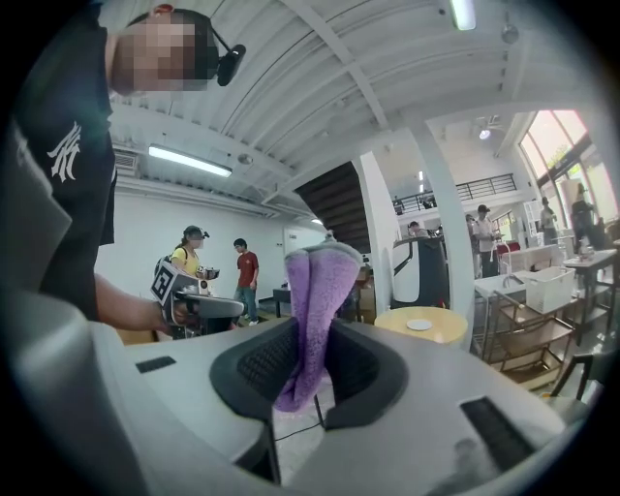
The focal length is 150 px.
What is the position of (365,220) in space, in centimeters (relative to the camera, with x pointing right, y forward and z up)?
(124.9, 301.2, 55.5)

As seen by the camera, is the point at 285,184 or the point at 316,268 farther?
the point at 285,184

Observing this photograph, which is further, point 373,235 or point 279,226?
point 279,226

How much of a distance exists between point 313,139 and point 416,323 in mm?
2359

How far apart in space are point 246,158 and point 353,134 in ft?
4.781

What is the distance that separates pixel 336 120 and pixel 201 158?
1799mm

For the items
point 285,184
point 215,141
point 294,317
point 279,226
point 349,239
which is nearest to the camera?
point 294,317

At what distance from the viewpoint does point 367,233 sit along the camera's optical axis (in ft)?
10.717

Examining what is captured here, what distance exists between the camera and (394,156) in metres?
4.150

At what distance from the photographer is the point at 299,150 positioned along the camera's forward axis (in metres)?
2.040

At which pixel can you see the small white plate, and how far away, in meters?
(419, 324), 0.694 meters

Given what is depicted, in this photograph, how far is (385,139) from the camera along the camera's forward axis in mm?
1516

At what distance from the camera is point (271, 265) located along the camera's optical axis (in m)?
3.843

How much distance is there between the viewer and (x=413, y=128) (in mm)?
1197

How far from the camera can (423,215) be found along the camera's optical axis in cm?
518.6

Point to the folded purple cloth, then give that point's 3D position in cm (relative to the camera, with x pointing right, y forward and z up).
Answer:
[313, 300], at (0.4, 9.9, -3.8)

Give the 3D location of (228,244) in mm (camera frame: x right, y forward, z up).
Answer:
(-1801, 3085, 34)

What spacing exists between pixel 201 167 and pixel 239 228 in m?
1.898

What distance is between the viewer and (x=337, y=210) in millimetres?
3123
